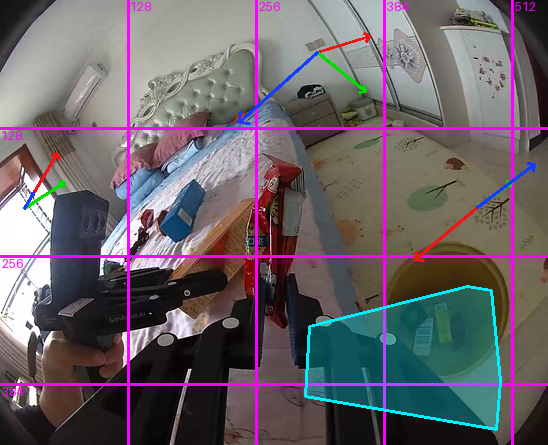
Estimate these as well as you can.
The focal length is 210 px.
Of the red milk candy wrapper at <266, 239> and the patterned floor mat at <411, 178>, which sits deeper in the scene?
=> The patterned floor mat.
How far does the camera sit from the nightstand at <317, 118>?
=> Around 159.2 centimetres.
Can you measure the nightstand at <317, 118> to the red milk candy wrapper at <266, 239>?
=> Around 180.3 centimetres.
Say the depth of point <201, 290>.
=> Around 15.3 centimetres.
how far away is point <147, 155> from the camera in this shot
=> Around 160.0 centimetres.
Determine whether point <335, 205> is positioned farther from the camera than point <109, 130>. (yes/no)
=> No.
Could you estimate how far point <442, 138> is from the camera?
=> Around 86.4 centimetres.
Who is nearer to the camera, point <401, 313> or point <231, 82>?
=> Point <401, 313>.
